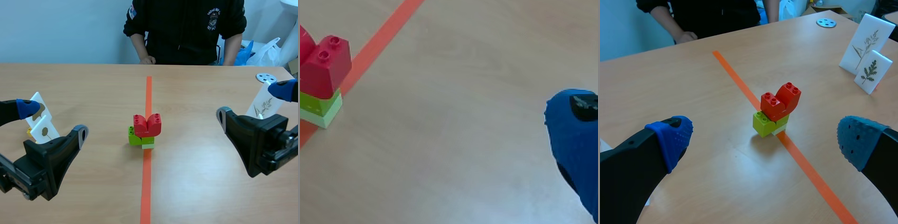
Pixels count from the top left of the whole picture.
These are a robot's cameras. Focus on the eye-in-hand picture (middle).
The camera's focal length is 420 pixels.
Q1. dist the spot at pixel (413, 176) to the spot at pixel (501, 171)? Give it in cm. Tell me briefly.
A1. They're about 8.0 cm apart.

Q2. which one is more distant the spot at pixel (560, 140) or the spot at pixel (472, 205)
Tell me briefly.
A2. The spot at pixel (472, 205), by depth.

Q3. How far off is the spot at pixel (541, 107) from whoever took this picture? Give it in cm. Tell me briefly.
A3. It's about 42.8 cm away.

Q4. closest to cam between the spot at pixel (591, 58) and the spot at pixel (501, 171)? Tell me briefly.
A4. The nearer one is the spot at pixel (501, 171).

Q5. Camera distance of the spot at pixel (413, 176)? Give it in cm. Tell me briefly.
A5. Its depth is about 36.8 cm.

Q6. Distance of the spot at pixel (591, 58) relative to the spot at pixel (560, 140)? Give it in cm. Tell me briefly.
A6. Looks like 39.3 cm.

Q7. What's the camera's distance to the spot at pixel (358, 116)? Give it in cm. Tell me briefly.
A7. Close to 39.4 cm.

